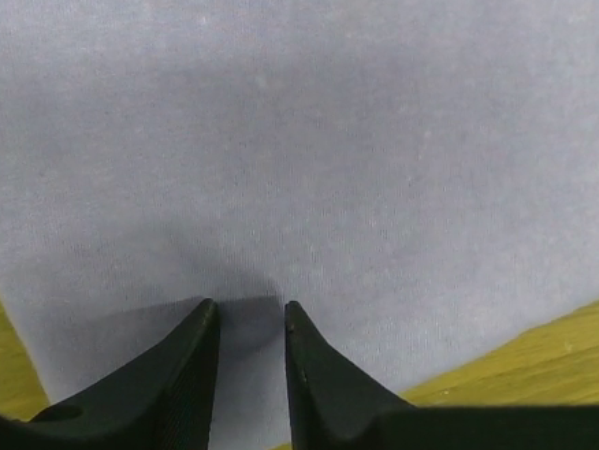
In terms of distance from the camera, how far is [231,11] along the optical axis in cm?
13.8

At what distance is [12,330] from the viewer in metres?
0.133

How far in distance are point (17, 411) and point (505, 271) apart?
162 millimetres

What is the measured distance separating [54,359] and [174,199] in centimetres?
5.4

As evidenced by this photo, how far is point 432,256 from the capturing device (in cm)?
17.9

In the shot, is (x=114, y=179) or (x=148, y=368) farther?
(x=114, y=179)

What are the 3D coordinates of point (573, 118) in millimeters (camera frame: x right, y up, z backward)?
(95, 37, -191)

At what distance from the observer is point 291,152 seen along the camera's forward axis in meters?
0.150

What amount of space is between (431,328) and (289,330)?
78 millimetres

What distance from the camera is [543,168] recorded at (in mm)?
190

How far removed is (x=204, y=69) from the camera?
0.138 meters

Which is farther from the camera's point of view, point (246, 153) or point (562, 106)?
point (562, 106)

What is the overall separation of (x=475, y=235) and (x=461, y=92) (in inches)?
1.90

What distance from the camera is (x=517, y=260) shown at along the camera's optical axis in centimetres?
19.5

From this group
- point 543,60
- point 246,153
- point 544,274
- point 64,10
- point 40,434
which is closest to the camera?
point 40,434

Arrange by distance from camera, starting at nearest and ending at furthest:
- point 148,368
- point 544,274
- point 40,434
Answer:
point 40,434 → point 148,368 → point 544,274

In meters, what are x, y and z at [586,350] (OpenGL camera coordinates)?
(0.116, -0.051, -0.221)

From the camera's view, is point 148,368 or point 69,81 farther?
point 69,81

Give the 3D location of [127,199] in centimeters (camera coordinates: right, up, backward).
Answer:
(-4.5, 0.7, -13.7)

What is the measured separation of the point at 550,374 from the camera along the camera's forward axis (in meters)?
0.215

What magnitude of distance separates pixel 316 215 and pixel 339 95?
0.035 metres

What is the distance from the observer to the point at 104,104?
13.1 centimetres
